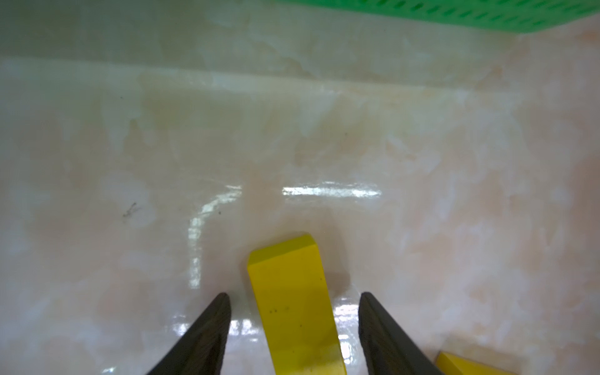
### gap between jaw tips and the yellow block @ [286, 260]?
It's 0.9 in.

